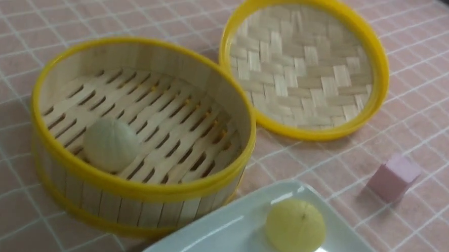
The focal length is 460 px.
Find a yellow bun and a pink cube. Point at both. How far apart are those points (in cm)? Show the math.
Yellow bun: pixel (295, 226), depth ~ 40.4 cm
Pink cube: pixel (395, 177), depth ~ 48.9 cm
Gap in the image plane ~ 13.7 cm
Depth gap = 48.9 - 40.4 = 8.5 cm
Distance = sqrt(gap in the image plane**2 + depth gap**2) = sqrt(13.7**2 + 8.5**2) = 16.1 cm
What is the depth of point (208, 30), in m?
0.664
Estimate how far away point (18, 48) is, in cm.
55.9
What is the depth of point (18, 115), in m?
0.488
